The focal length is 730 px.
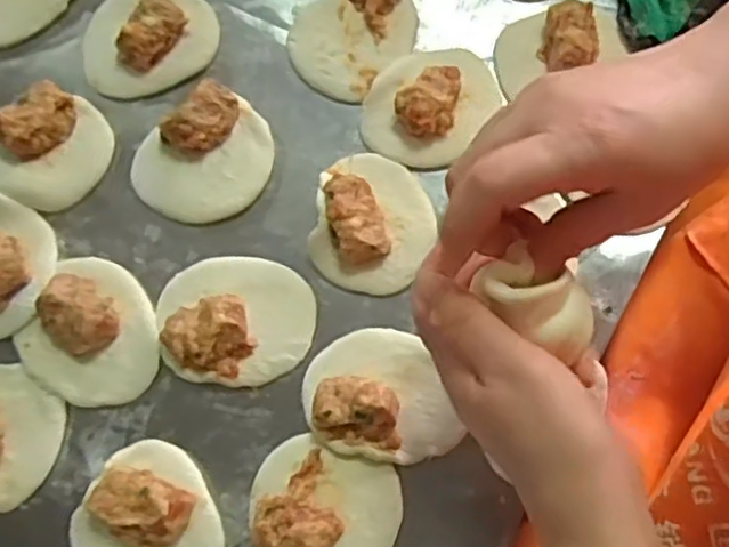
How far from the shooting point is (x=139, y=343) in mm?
472

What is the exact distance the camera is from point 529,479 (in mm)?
272

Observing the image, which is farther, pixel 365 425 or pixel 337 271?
pixel 337 271

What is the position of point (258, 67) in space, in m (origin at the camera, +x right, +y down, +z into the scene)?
(-0.071, -0.142, 0.531)

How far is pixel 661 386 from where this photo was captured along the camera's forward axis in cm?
48.1

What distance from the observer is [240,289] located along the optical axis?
47.5 centimetres

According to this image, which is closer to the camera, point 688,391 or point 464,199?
point 464,199

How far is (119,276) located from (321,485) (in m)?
0.187

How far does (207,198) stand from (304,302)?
0.097 meters

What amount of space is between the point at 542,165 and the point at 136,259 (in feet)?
1.041

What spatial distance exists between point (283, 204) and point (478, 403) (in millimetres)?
255

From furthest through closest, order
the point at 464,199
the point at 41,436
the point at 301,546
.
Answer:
the point at 41,436, the point at 301,546, the point at 464,199

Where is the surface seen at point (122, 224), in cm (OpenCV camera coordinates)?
(-15.5, -3.1, 50.8)

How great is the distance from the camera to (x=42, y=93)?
1.692ft

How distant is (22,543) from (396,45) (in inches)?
15.41

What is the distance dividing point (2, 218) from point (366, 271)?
9.24 inches

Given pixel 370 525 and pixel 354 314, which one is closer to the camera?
pixel 370 525

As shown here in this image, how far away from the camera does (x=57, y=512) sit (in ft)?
1.500

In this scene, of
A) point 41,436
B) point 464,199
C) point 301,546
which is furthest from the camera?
point 41,436

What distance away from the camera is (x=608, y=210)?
0.947ft

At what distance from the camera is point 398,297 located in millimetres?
468

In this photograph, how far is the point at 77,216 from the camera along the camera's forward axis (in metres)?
0.514

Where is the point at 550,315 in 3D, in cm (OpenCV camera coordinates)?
(7.8, 1.8, 29.8)
